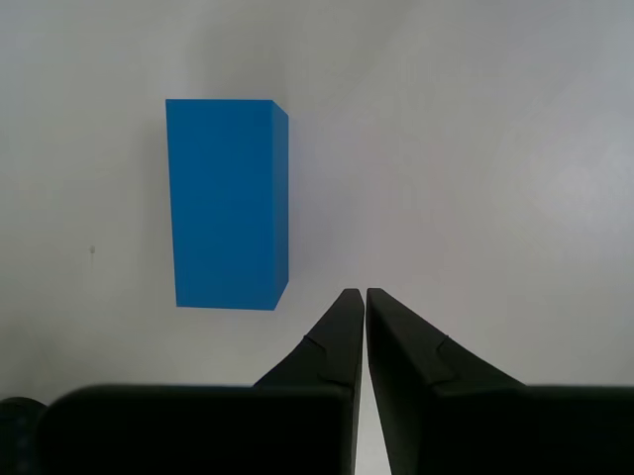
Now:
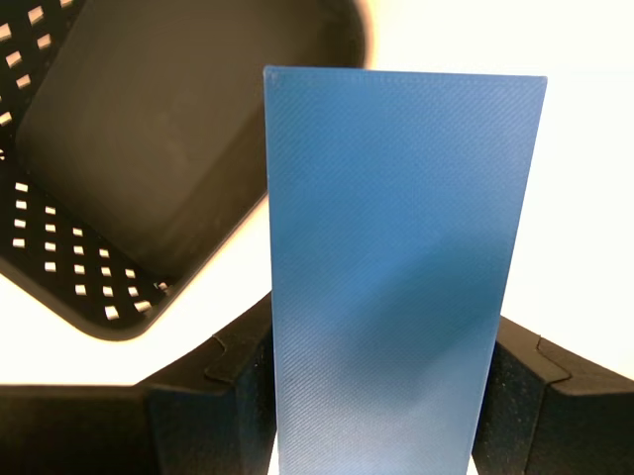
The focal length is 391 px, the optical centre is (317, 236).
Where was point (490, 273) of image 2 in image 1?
moved
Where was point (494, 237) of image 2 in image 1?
moved
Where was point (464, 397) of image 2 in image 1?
moved
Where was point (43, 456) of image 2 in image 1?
on the gripper
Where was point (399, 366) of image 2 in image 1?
out of view
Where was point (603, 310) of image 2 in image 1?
out of view
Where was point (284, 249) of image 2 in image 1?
moved
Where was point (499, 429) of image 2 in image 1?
on the gripper
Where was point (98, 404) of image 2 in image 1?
on the gripper
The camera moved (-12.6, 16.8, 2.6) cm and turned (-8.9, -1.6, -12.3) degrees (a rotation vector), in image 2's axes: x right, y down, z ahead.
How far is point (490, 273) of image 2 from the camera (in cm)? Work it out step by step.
In image 1: it moved, so can't triangulate
Depth ≈ 6.5 cm
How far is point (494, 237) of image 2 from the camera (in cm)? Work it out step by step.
In image 1: it moved, so can't triangulate
Depth ≈ 6.3 cm
